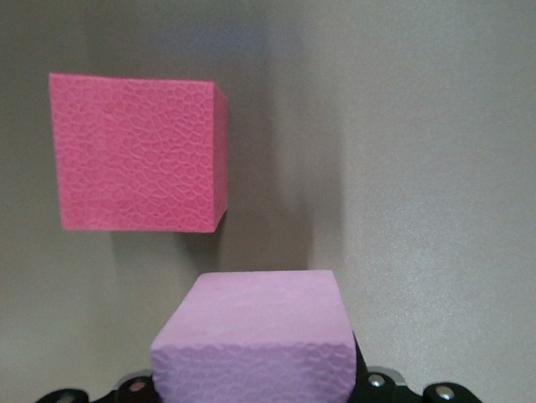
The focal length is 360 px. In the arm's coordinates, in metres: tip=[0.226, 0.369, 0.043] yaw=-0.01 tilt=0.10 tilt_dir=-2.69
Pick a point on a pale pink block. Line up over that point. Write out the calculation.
Pale pink block: pixel (255, 347)
Spot straight below the gripper: (266, 344)
Error right in the image ~ 0.005 m, after correcting for the viewing angle (in raw pixels, the point is left of the landing spot)
Error up in the image ~ 0.029 m
Image right, in the arm's axes = (cos(yaw), sin(yaw)) = (cos(-0.01), sin(-0.01)) = (1.000, -0.010)
Image up, in the arm's axes = (-sin(yaw), cos(yaw)) = (0.010, 1.000)
Move = error right * image right + error up * image up = 0.005 * (1.000, -0.010) + 0.029 * (0.010, 1.000) = (0.005, 0.029) m
Goal = tip + move = (0.226, 0.369) + (0.005, 0.029) = (0.231, 0.398) m
Length of the move = sqrt(0.005**2 + 0.029**2) = 0.029 m
Already lined up (within 0.02 m)? 0.029 >= 0.02, so no
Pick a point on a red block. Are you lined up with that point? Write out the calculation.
Red block: pixel (134, 151)
Spot straight below the gripper: (266, 344)
Error right in the image ~ -0.048 m
Error up in the image ~ 0.088 m
Image right, in the arm's axes = (cos(yaw), sin(yaw)) = (cos(-0.01), sin(-0.01)) = (1.000, -0.010)
Image up, in the arm's axes = (-sin(yaw), cos(yaw)) = (0.010, 1.000)
Move = error right * image right + error up * image up = -0.048 * (1.000, -0.010) + 0.088 * (0.010, 1.000) = (-0.047, 0.088) m
Goal = tip + move = (0.226, 0.369) + (-0.047, 0.088) = (0.179, 0.457) m
Length of the move = sqrt((-0.047)**2 + 0.088**2) = 0.100 m
Lined up (within 0.02 m)? 0.100 >= 0.02, so no
